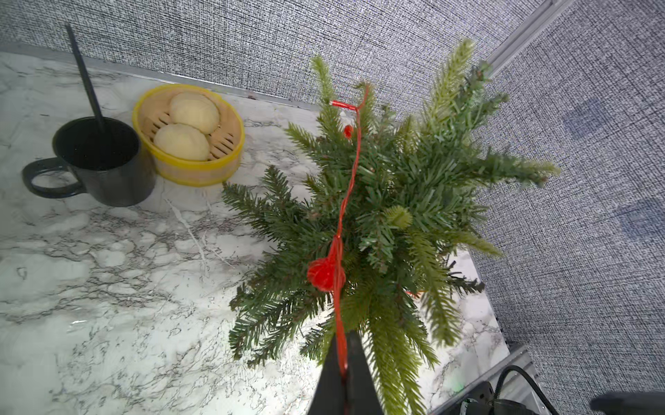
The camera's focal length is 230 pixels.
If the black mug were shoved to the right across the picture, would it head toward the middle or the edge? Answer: the middle
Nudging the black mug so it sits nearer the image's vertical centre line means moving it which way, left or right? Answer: right
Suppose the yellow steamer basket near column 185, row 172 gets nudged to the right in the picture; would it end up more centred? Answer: yes
